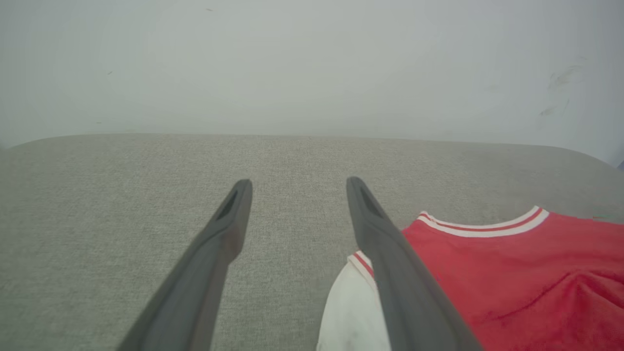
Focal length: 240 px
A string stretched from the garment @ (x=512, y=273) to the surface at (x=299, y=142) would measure 11.7 inches.
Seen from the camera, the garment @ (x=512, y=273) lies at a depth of 7.3 inches.
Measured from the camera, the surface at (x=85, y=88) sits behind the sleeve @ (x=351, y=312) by 11.9 inches.
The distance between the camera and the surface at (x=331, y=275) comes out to 7.3 inches.
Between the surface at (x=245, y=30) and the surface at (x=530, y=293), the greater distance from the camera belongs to the surface at (x=245, y=30).
